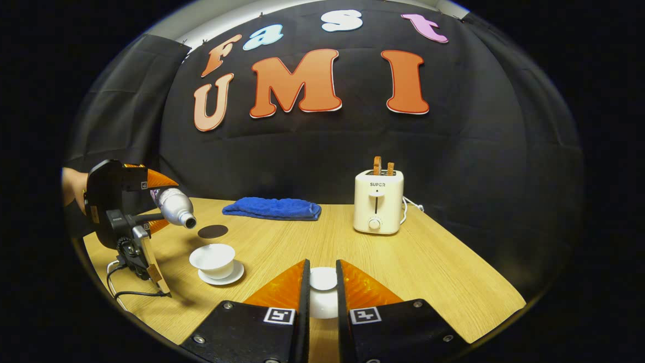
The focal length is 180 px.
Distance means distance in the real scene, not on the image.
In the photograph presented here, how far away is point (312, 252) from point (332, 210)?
0.987 ft

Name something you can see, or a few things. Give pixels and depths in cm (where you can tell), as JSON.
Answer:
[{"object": "cream toaster", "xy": [378, 201], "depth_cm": 39.6}, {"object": "white lid", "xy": [323, 293]}, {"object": "cable", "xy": [124, 292]}, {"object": "wooden table", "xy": [435, 269], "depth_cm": 23.4}, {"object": "white teacup", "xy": [213, 259], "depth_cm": 22.9}, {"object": "dark round coaster", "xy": [213, 231], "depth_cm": 43.3}]

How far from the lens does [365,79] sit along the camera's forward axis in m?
0.506

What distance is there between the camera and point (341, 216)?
0.572m

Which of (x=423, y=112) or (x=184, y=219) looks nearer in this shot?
(x=184, y=219)

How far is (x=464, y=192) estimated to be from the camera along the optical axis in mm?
508

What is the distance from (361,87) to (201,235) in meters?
0.740

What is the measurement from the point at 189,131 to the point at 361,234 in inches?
41.41

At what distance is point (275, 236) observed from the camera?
0.439 metres

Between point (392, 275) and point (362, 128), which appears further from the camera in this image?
point (362, 128)

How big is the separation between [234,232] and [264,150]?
39.2 centimetres

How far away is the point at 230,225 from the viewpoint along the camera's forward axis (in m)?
0.498

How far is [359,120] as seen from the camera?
1.848ft

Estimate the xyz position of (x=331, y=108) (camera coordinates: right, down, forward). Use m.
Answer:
(0.031, -0.293, 0.571)

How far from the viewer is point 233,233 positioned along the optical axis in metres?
0.441

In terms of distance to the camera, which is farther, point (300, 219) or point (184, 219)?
point (300, 219)

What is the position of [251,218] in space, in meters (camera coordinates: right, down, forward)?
(-0.251, 0.147, 0.571)

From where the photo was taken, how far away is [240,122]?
2.218 ft
